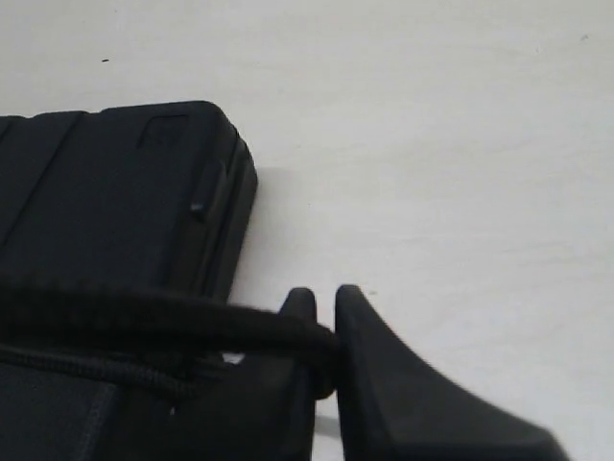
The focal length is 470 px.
The camera's distance to point (342, 98) comes out to 272 millimetres.
The 3D distance between point (588, 97) and point (360, 172) comes to 116 millimetres.
From the camera's viewpoint, the farther of point (442, 297) and point (588, 97) is point (588, 97).
Point (360, 172) lies at roughly 240 millimetres from the camera.
A straight line from point (342, 98) to point (120, 435) would be 199 millimetres long.
In camera coordinates, point (120, 435) has a depth of 153 millimetres.
From the look of it, point (470, 118) is 242 millimetres from the camera.
